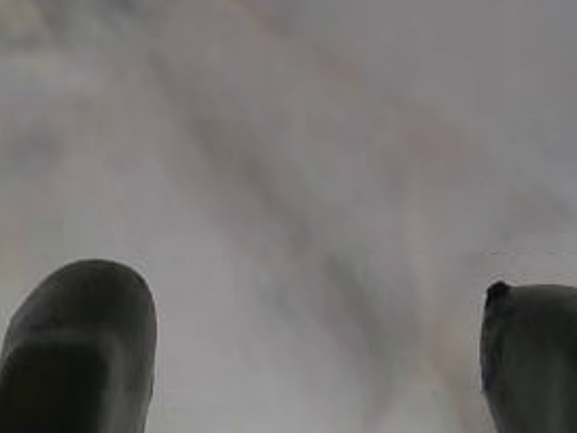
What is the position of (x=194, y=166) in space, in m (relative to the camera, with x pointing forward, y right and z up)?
(0.652, -0.072, 0.038)

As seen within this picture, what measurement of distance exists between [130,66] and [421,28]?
0.732ft

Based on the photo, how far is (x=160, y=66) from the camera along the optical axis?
25.90 inches

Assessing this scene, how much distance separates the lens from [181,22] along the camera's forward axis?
26.03 inches

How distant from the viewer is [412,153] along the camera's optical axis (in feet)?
2.147

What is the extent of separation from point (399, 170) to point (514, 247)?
10.1cm

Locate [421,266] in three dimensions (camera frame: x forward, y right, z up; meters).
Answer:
(0.646, 0.097, -0.037)

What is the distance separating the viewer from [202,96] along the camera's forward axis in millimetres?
657

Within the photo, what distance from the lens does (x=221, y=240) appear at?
2.124 feet

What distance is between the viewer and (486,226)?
0.649 meters

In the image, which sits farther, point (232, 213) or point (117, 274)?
point (232, 213)

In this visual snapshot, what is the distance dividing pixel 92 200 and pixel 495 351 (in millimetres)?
577

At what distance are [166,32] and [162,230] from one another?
152mm

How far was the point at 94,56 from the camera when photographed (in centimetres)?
65.8

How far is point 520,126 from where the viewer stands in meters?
0.657

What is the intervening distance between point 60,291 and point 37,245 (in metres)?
0.581

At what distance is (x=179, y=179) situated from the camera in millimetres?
651

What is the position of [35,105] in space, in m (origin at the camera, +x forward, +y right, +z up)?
(0.655, -0.195, 0.085)

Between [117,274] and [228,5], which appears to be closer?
[117,274]

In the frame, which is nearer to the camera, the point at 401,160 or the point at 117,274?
the point at 117,274

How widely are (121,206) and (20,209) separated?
7.8 centimetres
